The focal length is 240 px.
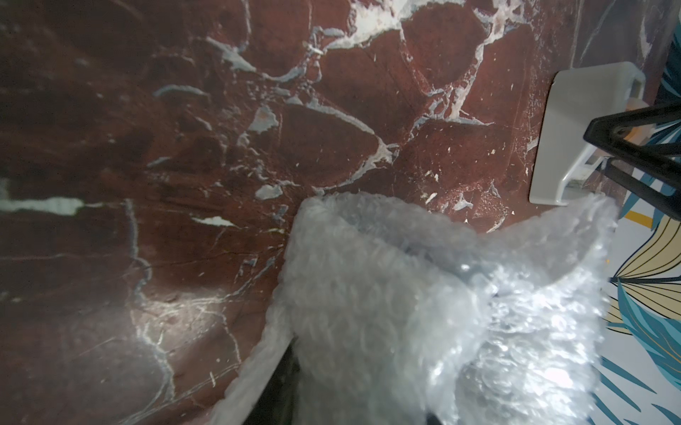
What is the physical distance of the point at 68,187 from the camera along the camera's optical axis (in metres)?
0.085

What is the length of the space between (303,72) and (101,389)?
160 mm

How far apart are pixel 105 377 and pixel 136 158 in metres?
0.089

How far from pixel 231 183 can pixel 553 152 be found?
28.9cm

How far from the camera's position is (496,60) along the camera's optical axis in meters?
0.183

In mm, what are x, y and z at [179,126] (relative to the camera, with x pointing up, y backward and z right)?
(32, -97, -65)

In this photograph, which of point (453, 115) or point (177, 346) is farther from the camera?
point (453, 115)

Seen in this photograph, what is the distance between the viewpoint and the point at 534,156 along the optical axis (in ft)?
0.784

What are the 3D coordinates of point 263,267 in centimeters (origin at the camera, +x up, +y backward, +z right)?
(-2.8, -12.5, -4.0)

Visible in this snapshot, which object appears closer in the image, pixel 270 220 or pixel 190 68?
pixel 190 68

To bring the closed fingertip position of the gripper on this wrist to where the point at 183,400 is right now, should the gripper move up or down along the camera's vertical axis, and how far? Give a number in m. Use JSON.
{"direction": "down", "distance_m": 0.038}

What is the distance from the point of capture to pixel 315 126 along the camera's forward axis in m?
0.124

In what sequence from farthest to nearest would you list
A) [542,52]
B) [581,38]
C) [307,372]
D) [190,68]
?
[581,38]
[542,52]
[190,68]
[307,372]

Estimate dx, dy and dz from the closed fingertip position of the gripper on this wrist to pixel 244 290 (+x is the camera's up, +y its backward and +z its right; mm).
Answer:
(12, -28, -49)

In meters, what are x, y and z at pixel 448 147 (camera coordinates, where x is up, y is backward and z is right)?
(0.044, -0.176, 0.081)

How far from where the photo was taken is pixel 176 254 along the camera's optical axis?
105mm

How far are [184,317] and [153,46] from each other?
0.350 ft

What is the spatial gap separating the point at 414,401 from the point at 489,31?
22.1 centimetres

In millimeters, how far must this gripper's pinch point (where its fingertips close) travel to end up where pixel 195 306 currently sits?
71

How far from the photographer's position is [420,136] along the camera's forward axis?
0.161 metres

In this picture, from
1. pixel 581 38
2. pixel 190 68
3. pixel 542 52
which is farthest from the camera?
pixel 581 38

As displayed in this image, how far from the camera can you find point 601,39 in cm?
25.7

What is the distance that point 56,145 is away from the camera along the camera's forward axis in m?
0.082

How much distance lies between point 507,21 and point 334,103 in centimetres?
16.2

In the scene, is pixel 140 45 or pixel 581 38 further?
pixel 581 38

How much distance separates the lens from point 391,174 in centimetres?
15.5

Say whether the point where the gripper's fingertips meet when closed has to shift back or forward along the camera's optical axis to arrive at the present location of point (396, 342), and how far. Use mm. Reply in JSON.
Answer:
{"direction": "back", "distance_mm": 29}
